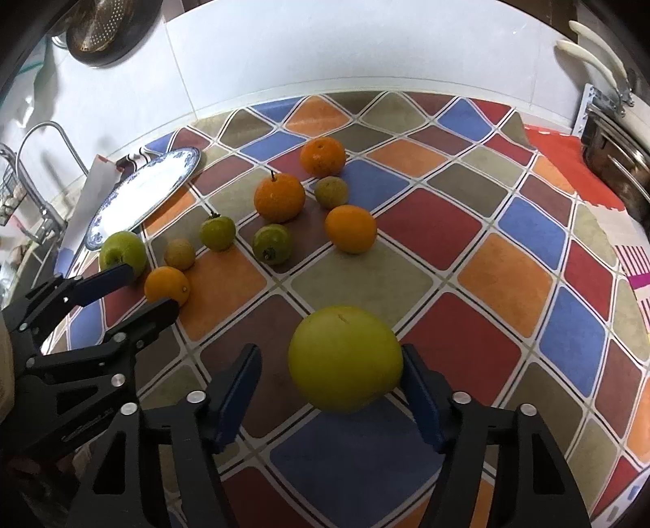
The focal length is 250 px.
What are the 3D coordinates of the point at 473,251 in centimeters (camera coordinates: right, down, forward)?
(10.7, -2.1, 16.4)

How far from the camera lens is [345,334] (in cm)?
9.6

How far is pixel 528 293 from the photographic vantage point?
13.8 cm

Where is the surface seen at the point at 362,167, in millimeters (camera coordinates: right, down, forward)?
(33, -112, 232)

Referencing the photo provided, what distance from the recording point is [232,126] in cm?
30.9

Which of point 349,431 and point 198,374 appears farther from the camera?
point 198,374

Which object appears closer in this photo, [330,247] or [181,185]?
[330,247]

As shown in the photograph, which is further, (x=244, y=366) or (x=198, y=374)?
(x=198, y=374)

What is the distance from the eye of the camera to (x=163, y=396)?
0.126 metres

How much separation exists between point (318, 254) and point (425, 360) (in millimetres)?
101

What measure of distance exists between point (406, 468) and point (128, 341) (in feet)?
0.504

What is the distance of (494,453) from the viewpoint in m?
0.089

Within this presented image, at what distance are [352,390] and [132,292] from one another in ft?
0.695

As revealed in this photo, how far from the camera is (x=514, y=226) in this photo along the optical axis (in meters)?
0.173

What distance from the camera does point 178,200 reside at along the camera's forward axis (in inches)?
9.76

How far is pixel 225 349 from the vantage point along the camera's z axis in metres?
0.143

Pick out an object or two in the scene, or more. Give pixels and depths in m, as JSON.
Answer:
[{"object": "yellow-green fruit", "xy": [345, 358], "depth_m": 0.090}]

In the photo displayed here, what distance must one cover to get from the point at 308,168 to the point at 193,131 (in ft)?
0.855
